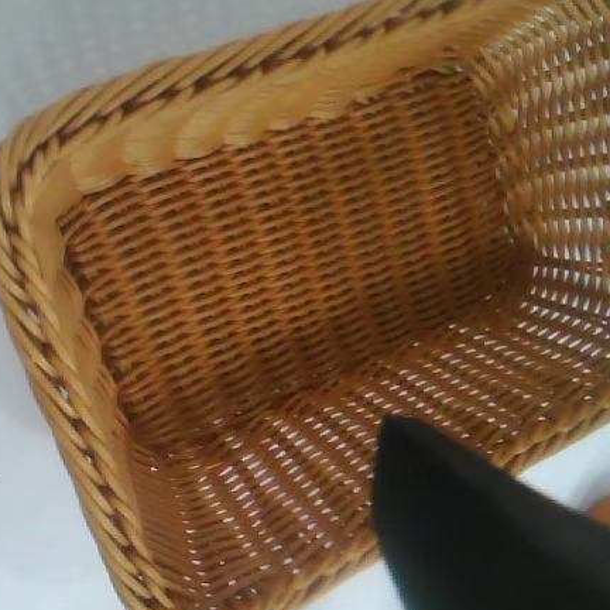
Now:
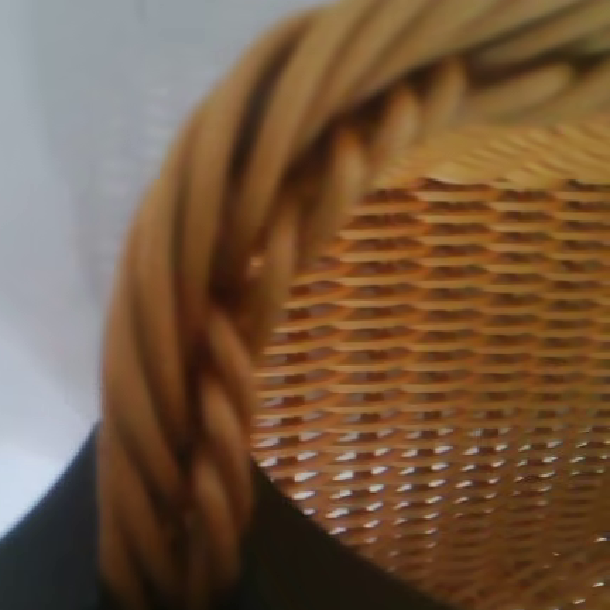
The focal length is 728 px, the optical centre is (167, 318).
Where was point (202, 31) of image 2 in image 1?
[210, 18]
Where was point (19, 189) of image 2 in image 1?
hidden
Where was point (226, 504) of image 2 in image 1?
on the gripper
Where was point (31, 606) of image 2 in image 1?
on the gripper
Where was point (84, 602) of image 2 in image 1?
on the gripper
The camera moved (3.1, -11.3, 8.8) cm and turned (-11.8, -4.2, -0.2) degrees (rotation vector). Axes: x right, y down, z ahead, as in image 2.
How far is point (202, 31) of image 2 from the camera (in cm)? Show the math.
In image 1: (210, 18)
Lens distortion: small
Corrected for the turn = (210, 18) rotated by (11.8, 4.2, 0.2) degrees = (274, -180)
Parallax in y = -180 - 31 = -211 px
Pixels from centre = -180 - 318 = -498 px
Depth = (focal length * move down - pixels from centre * move ahead) / parallax = (728 * (-11.3) - (-498) * 8.8) / (-211) = (-8226.4 - (-4382.4)) / (-211) = -3844 / (-211) = 18.2 cm
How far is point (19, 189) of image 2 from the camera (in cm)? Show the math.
In image 1: hidden, so can't triangulate
Estimated depth: about 18.4 cm
